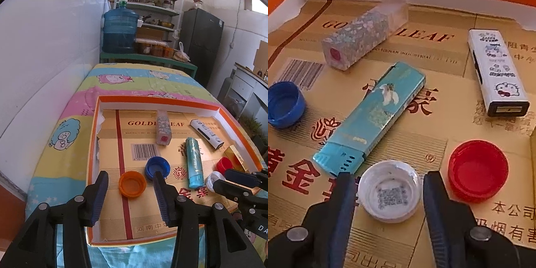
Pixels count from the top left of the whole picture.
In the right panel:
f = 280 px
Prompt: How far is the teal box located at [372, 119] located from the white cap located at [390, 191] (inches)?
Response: about 1.6 in

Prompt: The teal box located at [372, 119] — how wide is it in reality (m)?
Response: about 0.022 m

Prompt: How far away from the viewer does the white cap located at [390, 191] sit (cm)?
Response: about 13.8 cm

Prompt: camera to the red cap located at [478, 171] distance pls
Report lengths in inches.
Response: about 5.4 in

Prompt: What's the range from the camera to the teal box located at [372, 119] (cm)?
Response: about 15.6 cm

